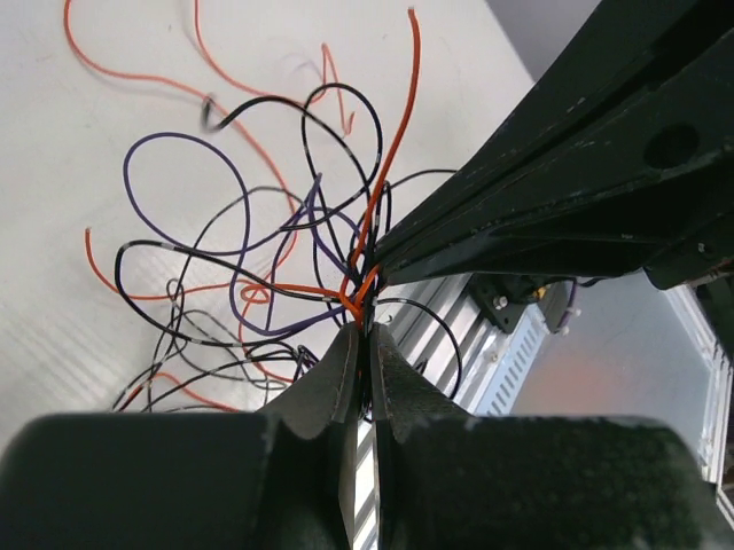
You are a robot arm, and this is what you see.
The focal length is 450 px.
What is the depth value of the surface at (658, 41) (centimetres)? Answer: 8.9
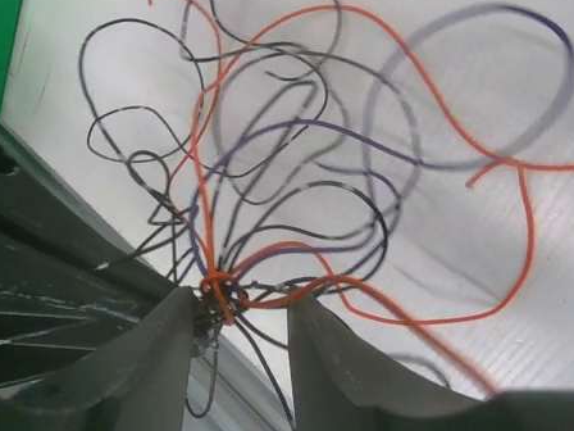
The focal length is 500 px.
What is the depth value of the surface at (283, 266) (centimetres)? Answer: 26.7
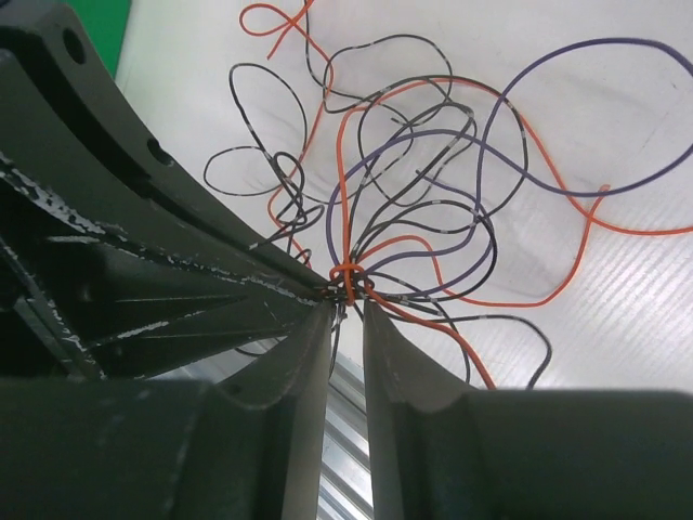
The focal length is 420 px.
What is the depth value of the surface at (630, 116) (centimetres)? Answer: 21.1
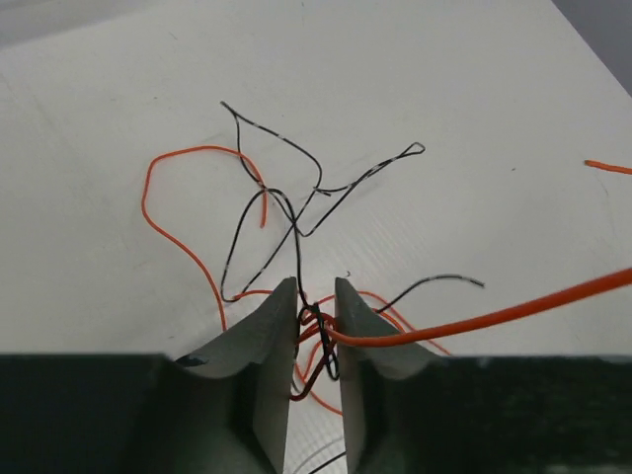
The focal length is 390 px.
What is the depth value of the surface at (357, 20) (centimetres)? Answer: 32.6
